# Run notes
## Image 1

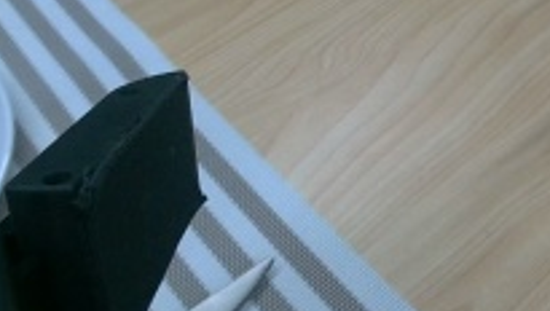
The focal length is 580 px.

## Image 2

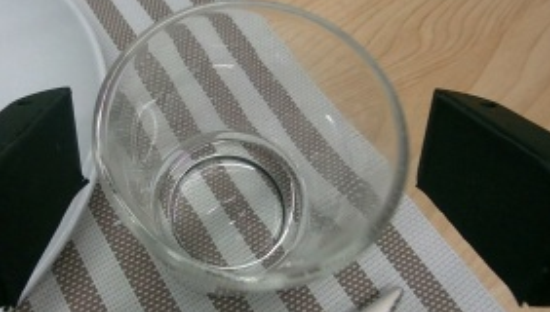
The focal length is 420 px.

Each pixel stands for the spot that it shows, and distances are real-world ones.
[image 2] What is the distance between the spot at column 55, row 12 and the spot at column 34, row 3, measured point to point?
1.4 centimeters
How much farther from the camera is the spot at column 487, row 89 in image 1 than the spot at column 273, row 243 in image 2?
14.5 centimeters
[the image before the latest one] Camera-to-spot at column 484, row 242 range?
26.3 centimeters
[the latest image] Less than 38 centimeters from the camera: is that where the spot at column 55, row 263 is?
yes
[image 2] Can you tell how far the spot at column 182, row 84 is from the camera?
13.1 centimeters
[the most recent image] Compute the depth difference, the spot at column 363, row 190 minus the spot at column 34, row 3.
-7.8 centimeters
